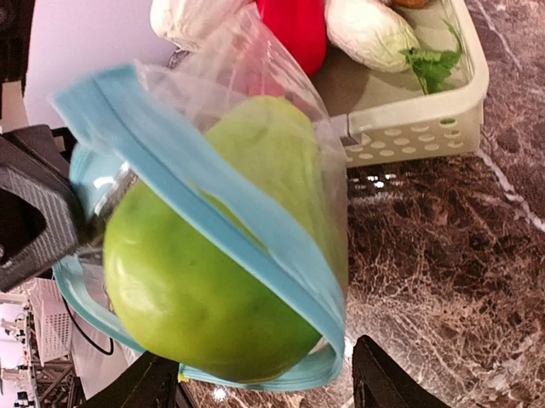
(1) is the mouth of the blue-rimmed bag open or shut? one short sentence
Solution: The bag's mouth is open.
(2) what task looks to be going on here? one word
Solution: Bagging
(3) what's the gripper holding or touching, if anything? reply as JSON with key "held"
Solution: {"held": "clear plastic bag with a light blue rim"}
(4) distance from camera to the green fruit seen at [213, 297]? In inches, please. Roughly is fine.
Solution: 2 inches
